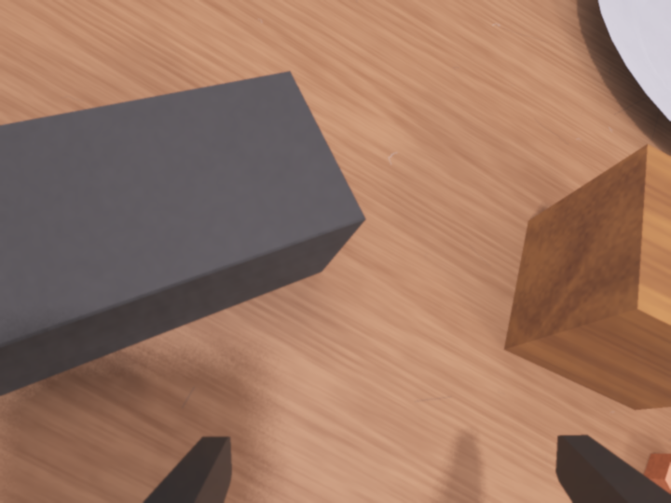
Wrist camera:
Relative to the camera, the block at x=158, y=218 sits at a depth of 101 mm.
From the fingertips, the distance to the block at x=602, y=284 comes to 72 mm.
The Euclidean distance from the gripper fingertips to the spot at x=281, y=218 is 56 mm.
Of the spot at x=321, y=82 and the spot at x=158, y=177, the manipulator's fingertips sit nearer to the spot at x=158, y=177.
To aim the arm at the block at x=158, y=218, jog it 48 mm left and 49 mm up.
